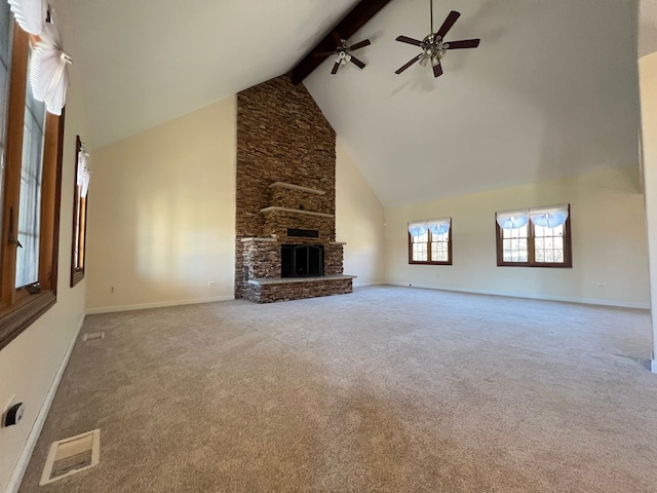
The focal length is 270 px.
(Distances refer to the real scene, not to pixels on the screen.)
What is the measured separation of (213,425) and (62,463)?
67 cm

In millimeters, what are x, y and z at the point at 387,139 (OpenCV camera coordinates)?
(1543, -2805, 7051)

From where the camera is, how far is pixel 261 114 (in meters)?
6.59

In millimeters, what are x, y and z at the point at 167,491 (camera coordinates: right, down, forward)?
(-671, 1022, 1126)

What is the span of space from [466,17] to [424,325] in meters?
4.72

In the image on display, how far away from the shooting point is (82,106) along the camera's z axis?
3195 mm

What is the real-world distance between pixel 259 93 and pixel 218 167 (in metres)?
2.21

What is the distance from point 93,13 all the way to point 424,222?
7777 millimetres

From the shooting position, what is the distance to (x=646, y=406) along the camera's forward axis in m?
1.78

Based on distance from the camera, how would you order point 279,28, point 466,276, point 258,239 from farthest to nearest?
point 466,276
point 258,239
point 279,28

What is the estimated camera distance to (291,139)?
23.4 ft

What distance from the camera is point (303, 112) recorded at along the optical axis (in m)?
7.43

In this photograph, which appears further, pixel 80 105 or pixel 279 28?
pixel 279 28

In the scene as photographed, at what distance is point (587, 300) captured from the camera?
18.1ft

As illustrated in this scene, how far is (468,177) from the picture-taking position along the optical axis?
6.80 m

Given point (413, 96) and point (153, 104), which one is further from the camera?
point (413, 96)

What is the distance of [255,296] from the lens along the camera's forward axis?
5.61m

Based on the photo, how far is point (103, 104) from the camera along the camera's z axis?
11.3 ft

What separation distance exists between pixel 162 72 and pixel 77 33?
135cm

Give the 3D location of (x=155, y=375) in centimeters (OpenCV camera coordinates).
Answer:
(-142, 106, 222)

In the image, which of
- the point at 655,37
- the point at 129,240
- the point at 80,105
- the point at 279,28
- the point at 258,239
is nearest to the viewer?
the point at 655,37

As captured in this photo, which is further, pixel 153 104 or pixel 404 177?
pixel 404 177

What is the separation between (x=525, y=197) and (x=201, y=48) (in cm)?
702
